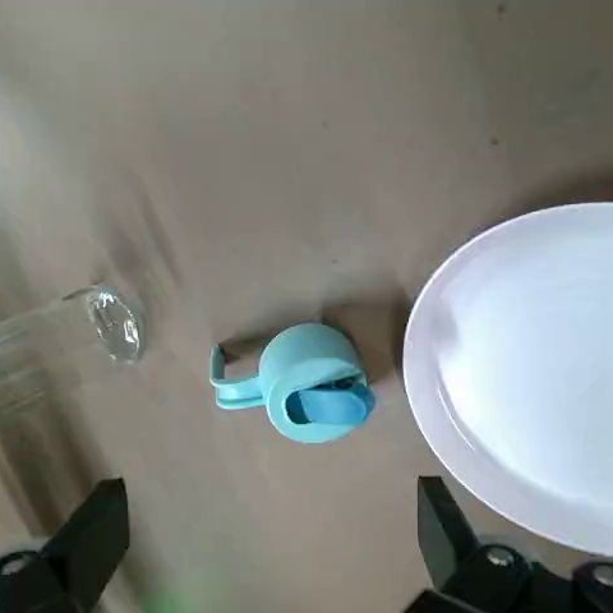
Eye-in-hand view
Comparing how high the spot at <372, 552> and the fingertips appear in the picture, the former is lower.
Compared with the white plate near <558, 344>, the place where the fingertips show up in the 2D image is lower.
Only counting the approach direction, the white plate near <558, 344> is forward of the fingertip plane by 3.6 inches.
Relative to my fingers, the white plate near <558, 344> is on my right.
